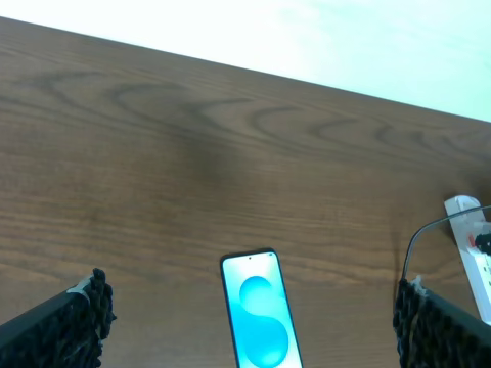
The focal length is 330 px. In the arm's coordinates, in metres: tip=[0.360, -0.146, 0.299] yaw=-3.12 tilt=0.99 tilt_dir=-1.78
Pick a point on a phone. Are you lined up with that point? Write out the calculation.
Phone: pixel (266, 346)
Spot straight below the gripper: (157, 344)
Offset right in the picture ~ 0.121 m
Offset up in the picture ~ 0.001 m
Picture right, in the arm's axes = (cos(yaw), sin(yaw)) = (cos(-3.12), sin(-3.12)) = (-1.000, -0.022)
Picture up, in the arm's axes = (-sin(yaw), cos(yaw)) = (0.022, -1.000)
Move = offset right * picture right + offset up * picture up = 0.121 * (-1.000, -0.022) + 0.001 * (0.022, -1.000) = (-0.121, -0.004) m
Goal = tip + move = (0.360, -0.146) + (-0.121, -0.004) = (0.239, -0.150) m
Length of the move = sqrt((-0.121)**2 + (-0.004)**2) = 0.121 m
Lined up (within 0.02 m)? 0.121 >= 0.02, so no
